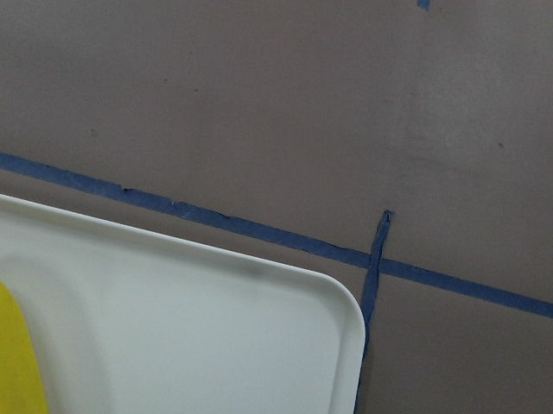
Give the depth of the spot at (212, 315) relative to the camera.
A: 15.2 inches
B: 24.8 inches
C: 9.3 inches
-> C
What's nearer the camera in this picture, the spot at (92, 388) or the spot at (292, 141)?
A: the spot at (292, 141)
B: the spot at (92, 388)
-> B
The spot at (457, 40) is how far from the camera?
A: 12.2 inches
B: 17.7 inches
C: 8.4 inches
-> A
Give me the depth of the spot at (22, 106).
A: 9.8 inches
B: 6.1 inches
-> A
